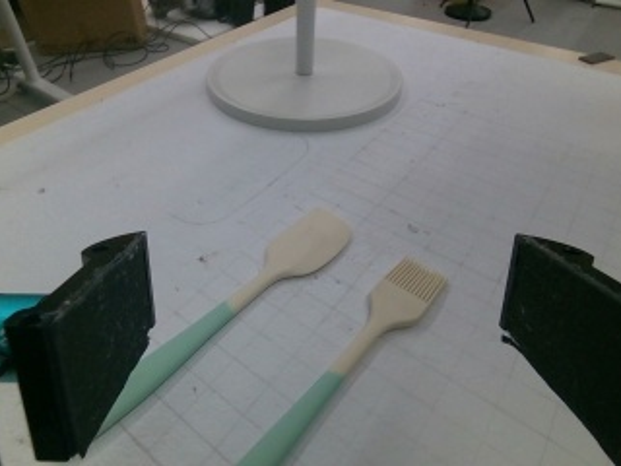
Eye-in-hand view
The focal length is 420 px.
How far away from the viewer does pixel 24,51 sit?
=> From where the picture was taken, pixel 24,51 is about 1612 millimeters away.
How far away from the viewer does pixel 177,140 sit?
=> From where the picture was taken, pixel 177,140 is about 373 millimeters away.
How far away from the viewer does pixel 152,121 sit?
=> From where the picture was taken, pixel 152,121 is about 395 millimeters away.
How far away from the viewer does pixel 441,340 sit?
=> From where the picture was taken, pixel 441,340 is about 236 millimeters away.
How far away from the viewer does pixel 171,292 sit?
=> From where the picture was taken, pixel 171,292 is about 252 millimeters away.
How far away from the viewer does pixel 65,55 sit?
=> From where the picture was taken, pixel 65,55 is about 1971 millimeters away.
